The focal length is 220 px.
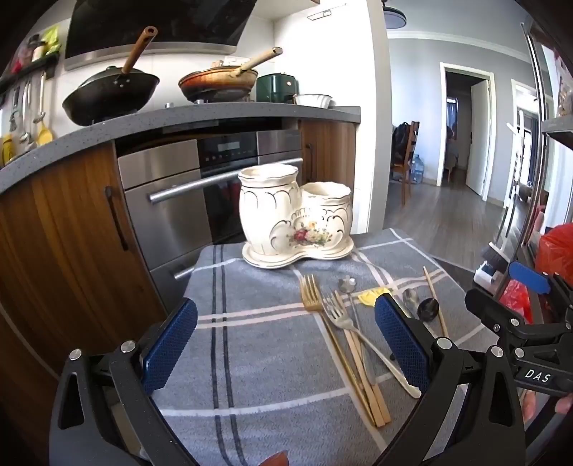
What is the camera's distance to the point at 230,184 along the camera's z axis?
586 millimetres

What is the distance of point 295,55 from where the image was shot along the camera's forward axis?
99.8 centimetres

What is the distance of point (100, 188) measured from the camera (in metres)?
0.330

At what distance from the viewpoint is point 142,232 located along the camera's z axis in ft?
1.435

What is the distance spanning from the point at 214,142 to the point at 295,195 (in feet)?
1.123

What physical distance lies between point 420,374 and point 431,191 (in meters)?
3.161

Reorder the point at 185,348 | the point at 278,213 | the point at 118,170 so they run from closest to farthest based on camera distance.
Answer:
the point at 185,348 → the point at 278,213 → the point at 118,170

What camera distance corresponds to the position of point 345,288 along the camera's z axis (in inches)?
11.98

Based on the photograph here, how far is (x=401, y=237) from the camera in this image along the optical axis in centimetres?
42.7

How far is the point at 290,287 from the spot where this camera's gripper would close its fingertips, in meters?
0.183

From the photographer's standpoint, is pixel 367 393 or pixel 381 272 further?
pixel 381 272

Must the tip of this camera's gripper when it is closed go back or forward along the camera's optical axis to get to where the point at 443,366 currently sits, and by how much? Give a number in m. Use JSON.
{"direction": "back", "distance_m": 0.081}

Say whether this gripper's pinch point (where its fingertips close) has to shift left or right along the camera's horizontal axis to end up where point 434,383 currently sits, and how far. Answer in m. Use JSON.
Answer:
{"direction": "right", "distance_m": 0.044}

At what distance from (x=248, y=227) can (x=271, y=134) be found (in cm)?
44.3

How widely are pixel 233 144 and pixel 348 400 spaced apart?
599 millimetres

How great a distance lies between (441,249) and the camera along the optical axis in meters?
1.264

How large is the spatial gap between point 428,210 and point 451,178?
8.442ft

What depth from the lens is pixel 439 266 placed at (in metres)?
0.323

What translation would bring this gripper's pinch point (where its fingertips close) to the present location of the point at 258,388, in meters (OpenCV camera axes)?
(-0.027, 0.111, 0.046)

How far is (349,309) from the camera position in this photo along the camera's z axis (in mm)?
268

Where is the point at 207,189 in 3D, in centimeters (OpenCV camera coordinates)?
(-20.4, -12.4, 53.8)

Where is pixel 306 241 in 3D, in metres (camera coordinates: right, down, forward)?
(0.030, 0.006, 0.332)

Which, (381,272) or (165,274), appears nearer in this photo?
(381,272)

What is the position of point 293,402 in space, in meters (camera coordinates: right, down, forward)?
(0.007, 0.152, 0.163)

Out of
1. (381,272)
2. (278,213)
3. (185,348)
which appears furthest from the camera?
(381,272)

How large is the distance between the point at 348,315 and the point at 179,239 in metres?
0.449

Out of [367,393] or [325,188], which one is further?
[325,188]
